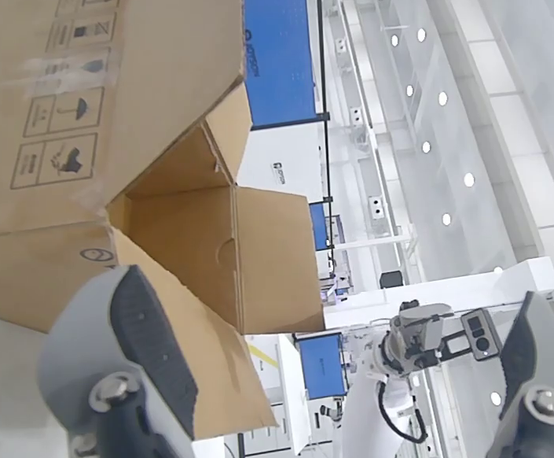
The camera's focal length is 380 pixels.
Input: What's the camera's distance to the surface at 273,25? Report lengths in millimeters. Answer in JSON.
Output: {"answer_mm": 2629}
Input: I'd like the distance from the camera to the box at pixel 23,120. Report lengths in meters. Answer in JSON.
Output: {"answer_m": 0.265}
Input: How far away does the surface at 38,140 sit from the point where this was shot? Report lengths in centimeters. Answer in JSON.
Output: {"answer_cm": 25.5}
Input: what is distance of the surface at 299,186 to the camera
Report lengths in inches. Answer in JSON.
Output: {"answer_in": 164.6}
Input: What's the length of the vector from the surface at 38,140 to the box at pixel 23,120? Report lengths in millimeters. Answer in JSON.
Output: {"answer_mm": 22}
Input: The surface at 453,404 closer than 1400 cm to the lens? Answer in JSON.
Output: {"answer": true}
